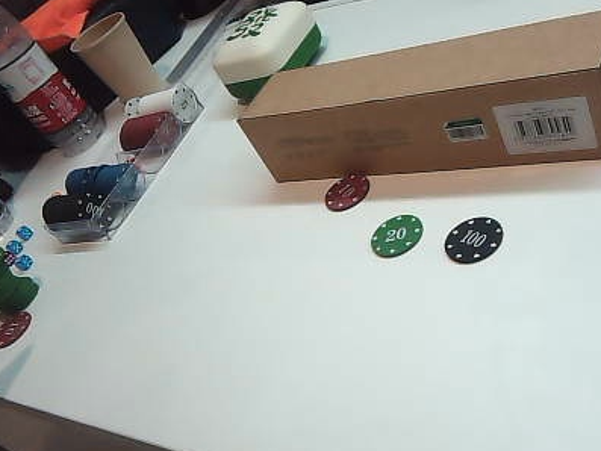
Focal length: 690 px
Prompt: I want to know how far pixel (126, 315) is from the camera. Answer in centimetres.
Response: 57.0 centimetres

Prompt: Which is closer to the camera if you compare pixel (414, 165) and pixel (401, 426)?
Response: Pixel (401, 426)

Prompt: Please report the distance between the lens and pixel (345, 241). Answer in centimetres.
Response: 49.9 centimetres

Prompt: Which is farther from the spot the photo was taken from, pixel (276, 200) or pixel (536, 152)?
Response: Pixel (276, 200)

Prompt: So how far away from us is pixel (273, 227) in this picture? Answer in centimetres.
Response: 55.7 centimetres

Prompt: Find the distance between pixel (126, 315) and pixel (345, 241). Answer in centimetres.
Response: 19.7 centimetres

